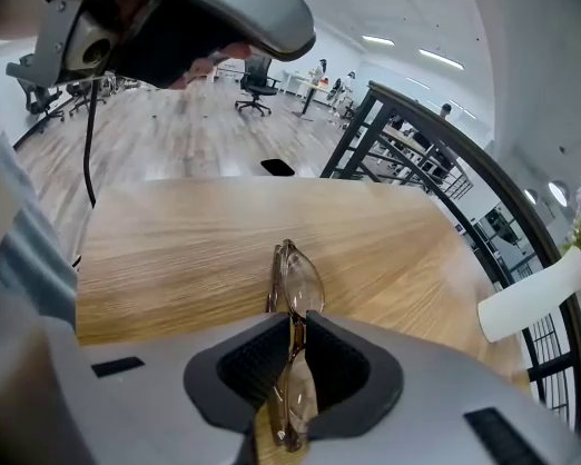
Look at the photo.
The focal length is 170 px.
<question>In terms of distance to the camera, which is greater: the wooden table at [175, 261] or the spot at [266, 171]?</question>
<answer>spot at [266, 171]</answer>
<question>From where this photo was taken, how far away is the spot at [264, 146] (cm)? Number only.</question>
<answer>190.2</answer>
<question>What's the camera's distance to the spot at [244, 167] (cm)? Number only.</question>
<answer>151.6</answer>
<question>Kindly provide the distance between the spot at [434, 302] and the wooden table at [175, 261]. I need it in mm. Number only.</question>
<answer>312</answer>
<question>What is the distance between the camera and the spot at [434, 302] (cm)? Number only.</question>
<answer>18.4</answer>
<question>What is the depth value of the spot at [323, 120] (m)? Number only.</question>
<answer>3.731</answer>
